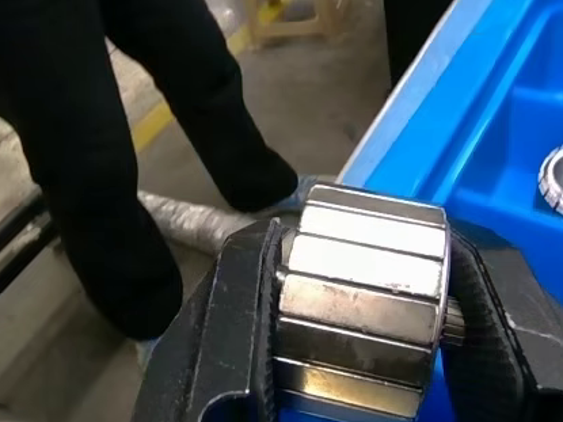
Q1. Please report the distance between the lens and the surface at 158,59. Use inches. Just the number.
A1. 32.1

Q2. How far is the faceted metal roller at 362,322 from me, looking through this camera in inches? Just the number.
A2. 3.0

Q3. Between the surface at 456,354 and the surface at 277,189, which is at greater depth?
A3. surface at 277,189

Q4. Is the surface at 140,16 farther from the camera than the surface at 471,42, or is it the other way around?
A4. surface at 140,16

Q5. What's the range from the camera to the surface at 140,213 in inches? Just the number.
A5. 32.7

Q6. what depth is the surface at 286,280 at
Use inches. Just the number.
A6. 3.2

